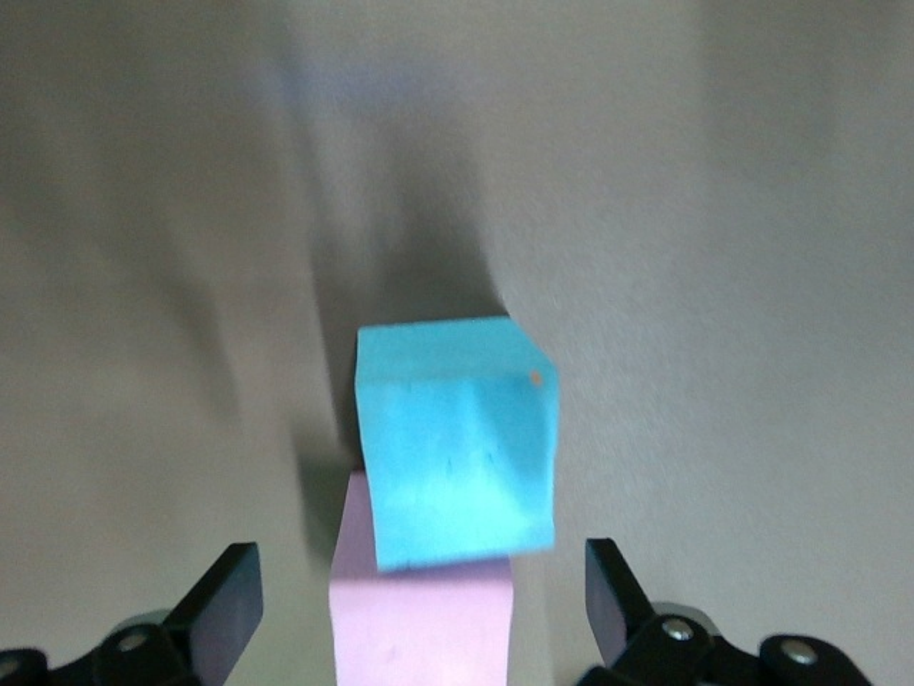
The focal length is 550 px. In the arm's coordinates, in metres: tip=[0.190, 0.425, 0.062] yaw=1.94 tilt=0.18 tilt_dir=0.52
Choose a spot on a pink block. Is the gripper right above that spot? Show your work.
Pink block: pixel (414, 628)
Where the gripper would land: (424, 533)
Offset right in the image ≈ -0.004 m
Offset up in the image ≈ -0.035 m
Image right, in the arm's axes = (cos(yaw), sin(yaw)) = (cos(1.94), sin(1.94)) = (-0.361, 0.933)
Image up, in the arm's axes = (-sin(yaw), cos(yaw)) = (-0.933, -0.361)
Move = offset right × image right + offset up × image up = -0.004 × (-0.361, 0.933) + (-0.035) × (-0.933, -0.361) = (0.034, 0.009) m
New position = tip + move = (0.190, 0.425) + (0.034, 0.009) = (0.224, 0.434) m
Distance to move = √(0.034² + 0.009²) = 0.035 m
Lined up (within 0.02 m)? 0.035 ≥ 0.02, so no
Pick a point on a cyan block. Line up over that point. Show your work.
Cyan block: pixel (454, 396)
Where the gripper would land: (424, 533)
Offset right in the image ≈ 0.011 m
Offset up in the image ≈ 0.044 m
Image right, in the arm's axes = (cos(yaw), sin(yaw)) = (cos(1.94), sin(1.94)) = (-0.361, 0.933)
Image up, in the arm's axes = (-sin(yaw), cos(yaw)) = (-0.933, -0.361)
Move = offset right × image right + offset up × image up = 0.011 × (-0.361, 0.933) + 0.044 × (-0.933, -0.361) = (-0.045, -0.006) m
New position = tip + move = (0.190, 0.425) + (-0.045, -0.006) = (0.145, 0.419) m
Distance to move = √((-0.045)² + (-0.006)²) = 0.045 m
Lined up before the move (within 0.02 m)? 0.045 ≥ 0.02, so no
